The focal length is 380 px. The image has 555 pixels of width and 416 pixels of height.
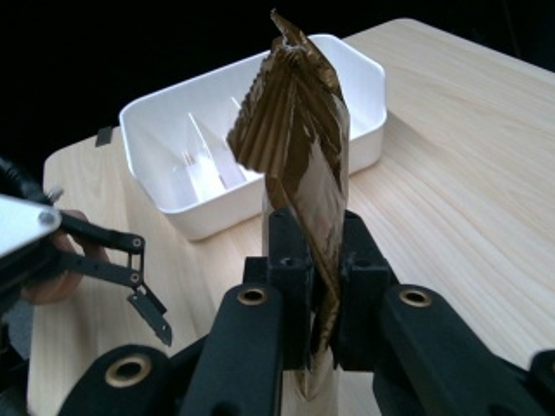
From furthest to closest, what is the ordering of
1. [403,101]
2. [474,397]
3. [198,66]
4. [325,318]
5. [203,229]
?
[198,66], [403,101], [203,229], [325,318], [474,397]

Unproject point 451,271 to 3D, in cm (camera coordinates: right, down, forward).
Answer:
(13.1, 4.8, 28.4)

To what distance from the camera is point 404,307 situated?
0.07 m

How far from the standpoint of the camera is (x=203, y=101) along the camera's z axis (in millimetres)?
405

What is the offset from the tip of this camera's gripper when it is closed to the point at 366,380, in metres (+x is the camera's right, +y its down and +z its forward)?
(0.050, 0.104, 0.129)

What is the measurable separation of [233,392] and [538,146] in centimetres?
40.7

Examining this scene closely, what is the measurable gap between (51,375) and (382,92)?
361 mm

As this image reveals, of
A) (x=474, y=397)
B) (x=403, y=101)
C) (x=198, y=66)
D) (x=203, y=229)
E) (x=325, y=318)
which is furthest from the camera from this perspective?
(x=198, y=66)

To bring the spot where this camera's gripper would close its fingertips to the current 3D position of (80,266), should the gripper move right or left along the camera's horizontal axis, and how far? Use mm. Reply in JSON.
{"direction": "left", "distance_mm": 126}

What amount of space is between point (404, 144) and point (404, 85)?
12.2 centimetres

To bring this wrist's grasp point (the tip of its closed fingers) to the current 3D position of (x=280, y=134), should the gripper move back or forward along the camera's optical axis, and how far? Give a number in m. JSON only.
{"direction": "back", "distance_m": 0.044}

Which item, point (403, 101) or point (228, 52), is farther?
point (228, 52)

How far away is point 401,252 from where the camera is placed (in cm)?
30.5

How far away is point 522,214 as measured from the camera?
0.31 m

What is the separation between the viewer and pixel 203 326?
292mm

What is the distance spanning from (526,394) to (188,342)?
0.27 meters

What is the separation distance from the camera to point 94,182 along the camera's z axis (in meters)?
0.46

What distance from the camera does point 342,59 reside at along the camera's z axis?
1.279 ft

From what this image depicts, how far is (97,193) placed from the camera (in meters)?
0.44

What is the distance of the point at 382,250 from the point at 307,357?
240 mm

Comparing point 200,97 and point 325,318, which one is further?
point 200,97

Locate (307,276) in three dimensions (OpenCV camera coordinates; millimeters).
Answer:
(6, 14, 77)

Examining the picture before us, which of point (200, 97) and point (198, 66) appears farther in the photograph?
point (198, 66)

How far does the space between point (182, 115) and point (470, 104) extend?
12.58 inches

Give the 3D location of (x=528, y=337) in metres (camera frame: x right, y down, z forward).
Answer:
(0.160, 0.082, 0.241)

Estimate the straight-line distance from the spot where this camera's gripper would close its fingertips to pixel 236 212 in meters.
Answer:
0.23

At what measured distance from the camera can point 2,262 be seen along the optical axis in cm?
19.5
